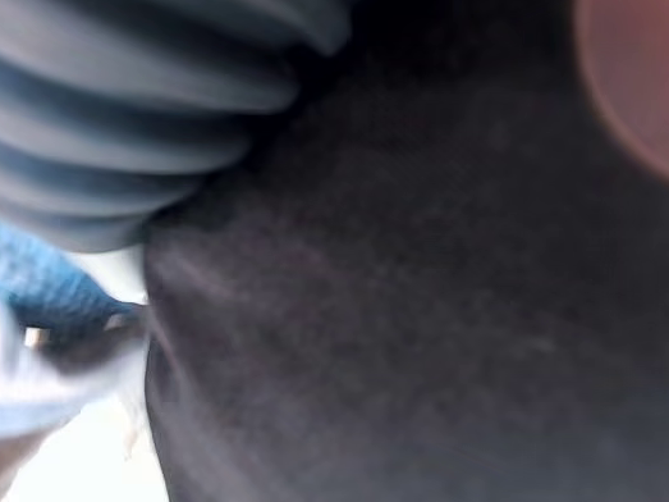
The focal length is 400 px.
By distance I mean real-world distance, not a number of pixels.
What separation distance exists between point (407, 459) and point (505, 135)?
0.233ft

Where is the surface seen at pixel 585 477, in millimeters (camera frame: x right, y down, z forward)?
(36, 33, 57)

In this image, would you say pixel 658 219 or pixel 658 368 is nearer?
pixel 658 368

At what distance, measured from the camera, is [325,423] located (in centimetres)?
7.5

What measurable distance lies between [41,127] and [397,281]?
0.214ft

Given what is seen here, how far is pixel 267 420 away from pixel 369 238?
0.142 feet

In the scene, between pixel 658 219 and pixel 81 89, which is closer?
pixel 81 89

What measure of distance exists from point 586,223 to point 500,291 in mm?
29

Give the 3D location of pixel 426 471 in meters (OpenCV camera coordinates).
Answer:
(0.015, 0.037, 0.065)

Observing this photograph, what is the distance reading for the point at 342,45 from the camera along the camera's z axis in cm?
7.7

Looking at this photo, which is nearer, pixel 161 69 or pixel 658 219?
pixel 161 69

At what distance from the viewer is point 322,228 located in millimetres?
83

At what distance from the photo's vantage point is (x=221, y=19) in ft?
0.21

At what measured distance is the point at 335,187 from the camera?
0.08 meters

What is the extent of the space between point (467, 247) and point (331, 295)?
2.8 cm

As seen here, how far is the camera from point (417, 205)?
0.254 feet

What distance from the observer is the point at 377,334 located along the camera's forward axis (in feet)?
0.25

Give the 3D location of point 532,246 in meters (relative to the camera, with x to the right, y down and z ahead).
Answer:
(0.034, -0.001, 0.070)

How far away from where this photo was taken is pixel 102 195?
8.0cm

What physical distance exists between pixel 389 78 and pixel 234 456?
0.281 ft

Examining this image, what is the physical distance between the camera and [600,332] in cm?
6.2
